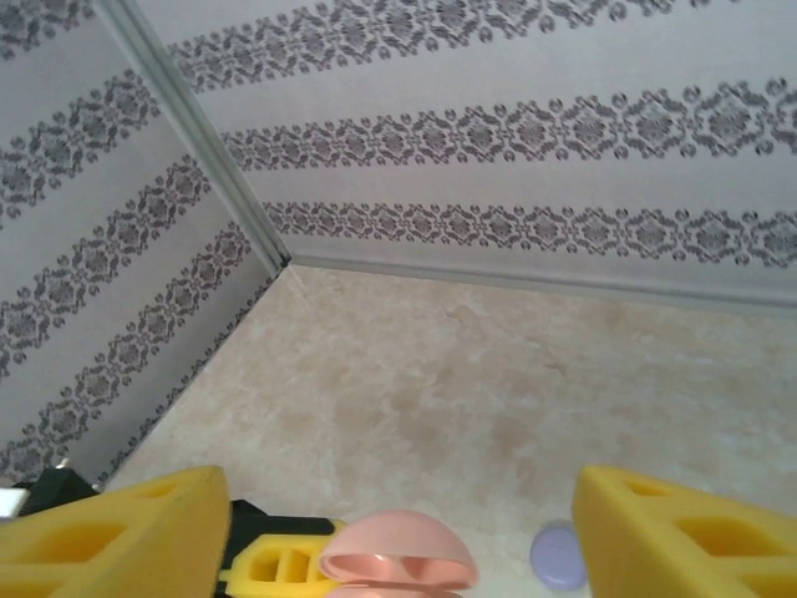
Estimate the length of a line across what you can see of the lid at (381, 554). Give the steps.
Physical span: about 4.3 cm
Edge pixels: (321, 554), (468, 554)
Span in the image = 468 - 321 = 147 px
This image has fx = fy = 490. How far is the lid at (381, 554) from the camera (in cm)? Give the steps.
Distance from the camera = focal length * physical span / span in the image = 490 * 4.3 / 147 = 14.3 cm
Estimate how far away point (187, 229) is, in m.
0.783
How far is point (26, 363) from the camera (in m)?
0.617
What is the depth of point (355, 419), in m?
0.595
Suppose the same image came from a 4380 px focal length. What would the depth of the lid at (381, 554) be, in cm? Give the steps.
Distance from the camera = focal length * physical span / span in the image = 4380 * 4.3 / 147 = 128.1 cm
